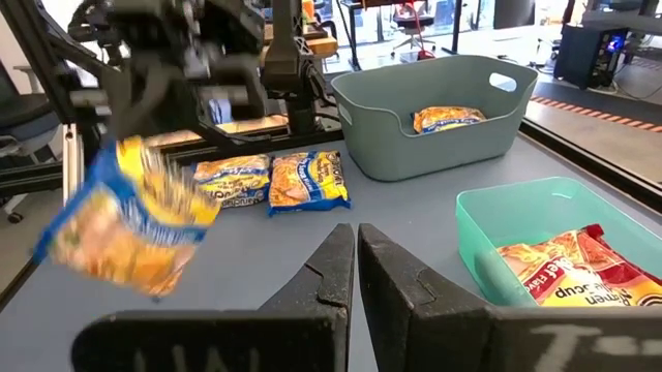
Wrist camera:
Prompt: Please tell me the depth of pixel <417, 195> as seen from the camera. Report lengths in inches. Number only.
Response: 17.7

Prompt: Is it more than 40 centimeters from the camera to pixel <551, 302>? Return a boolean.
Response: False

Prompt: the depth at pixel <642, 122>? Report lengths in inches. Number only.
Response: 87.9

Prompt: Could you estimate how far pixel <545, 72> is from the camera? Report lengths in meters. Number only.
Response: 3.280

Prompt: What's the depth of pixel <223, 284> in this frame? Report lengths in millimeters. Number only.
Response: 347

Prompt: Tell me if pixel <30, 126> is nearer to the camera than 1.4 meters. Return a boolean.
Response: False

